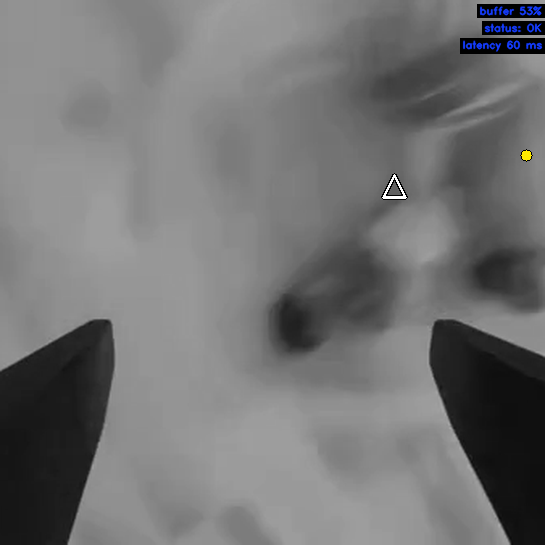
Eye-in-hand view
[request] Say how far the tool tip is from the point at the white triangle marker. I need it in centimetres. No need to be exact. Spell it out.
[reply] fourteen centimetres
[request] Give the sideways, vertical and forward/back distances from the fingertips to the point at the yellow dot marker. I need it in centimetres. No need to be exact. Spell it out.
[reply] ten centimetres right, two centimetres up, ten centimetres forward
